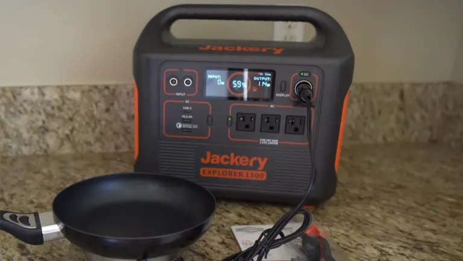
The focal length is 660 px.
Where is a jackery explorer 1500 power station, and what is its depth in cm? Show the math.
Position in the image: (242, 104)
Endpoints: (135, 91), (343, 116)
Size in the image = √((343 − 135)² + (116 − 91)²) = 209 px
Real size ≈ 33.4 cm
Distance from the camera = focal length × real size ÷ size in the image = 660 × 33.4 ÷ 209 = 105.5 cm
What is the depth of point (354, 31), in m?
1.374
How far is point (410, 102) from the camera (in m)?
1.426
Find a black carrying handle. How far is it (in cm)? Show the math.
Position in the image: (251, 13)
Endpoints: (154, 17), (342, 28)
Size in the image = √((342 − 154)² + (28 − 17)²) = 188 px
Real size ≈ 31.0 cm
Distance from the camera = focal length × real size ÷ size in the image = 660 × 31.0 ÷ 188 = 108.8 cm
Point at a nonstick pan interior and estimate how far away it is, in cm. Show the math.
Position in the image: (134, 215)
Endpoints: (55, 216), (214, 212)
Size in the image = √((214 − 55)² + (216 − 212)²) = 159 px
Real size ≈ 22.5 cm
Distance from the camera = focal length × real size ÷ size in the image = 660 × 22.5 ÷ 159 = 93.4 cm
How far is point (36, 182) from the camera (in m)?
1.160
